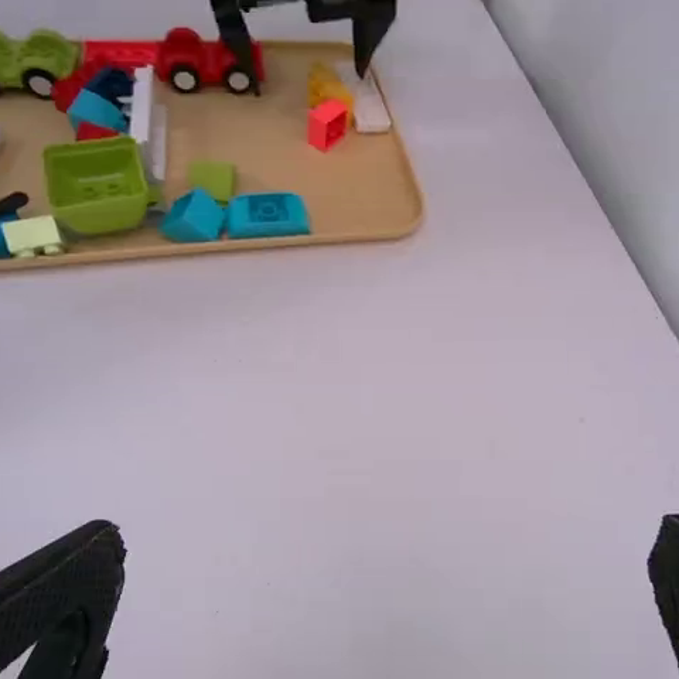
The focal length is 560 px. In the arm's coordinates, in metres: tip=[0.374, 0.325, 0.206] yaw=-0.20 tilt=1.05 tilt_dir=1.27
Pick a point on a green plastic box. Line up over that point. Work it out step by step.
Green plastic box: at (98, 194)
Where the gripper would land: (322, 661)
Offset right in the image: about -0.185 m
Offset up in the image: about 0.299 m
Image right, in the arm's axes = (cos(yaw), sin(yaw)) = (cos(-0.20), sin(-0.20)) = (0.980, -0.199)
Image up, in the arm's axes = (-sin(yaw), cos(yaw)) = (0.199, 0.980)
Move = offset right * image right + offset up * image up = -0.185 * (0.980, -0.199) + 0.299 * (0.199, 0.980) = (-0.122, 0.330) m
Goal = tip + move = (0.374, 0.325) + (-0.122, 0.330) = (0.252, 0.655) m
Length of the move = sqrt((-0.122)^2 + 0.330^2) = 0.352 m
Already lined up (within 0.02 m)? 0.352 >= 0.02, so no
